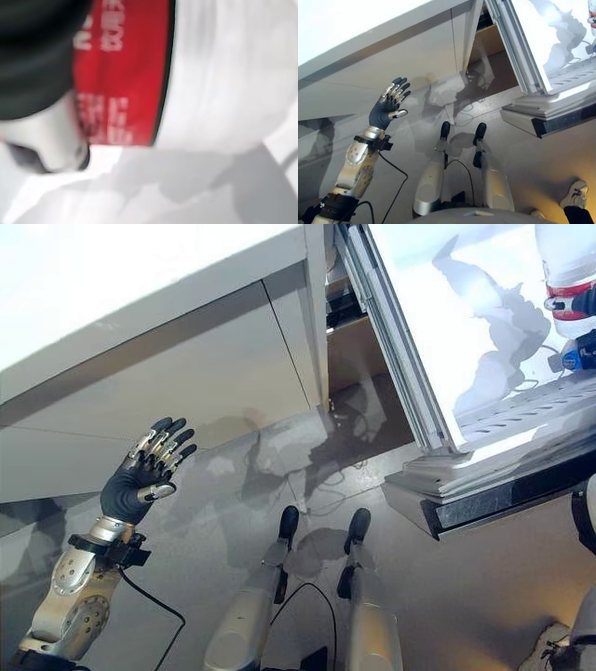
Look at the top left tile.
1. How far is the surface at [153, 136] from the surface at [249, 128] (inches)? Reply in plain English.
Straight-line distance, the surface at [153, 136] to the surface at [249, 128]: 1.2 in.
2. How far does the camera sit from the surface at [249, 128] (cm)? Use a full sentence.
The surface at [249, 128] lies at roughly 9.2 cm from the camera.
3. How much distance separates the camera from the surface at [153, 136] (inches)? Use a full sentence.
From where the picture was taken, the surface at [153, 136] is about 3.5 in away.
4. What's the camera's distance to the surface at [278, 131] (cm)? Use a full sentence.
Relative to the camera, the surface at [278, 131] sits at a depth of 19.8 cm.
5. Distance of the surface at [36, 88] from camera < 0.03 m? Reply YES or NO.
NO
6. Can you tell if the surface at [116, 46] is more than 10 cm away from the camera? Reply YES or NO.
NO
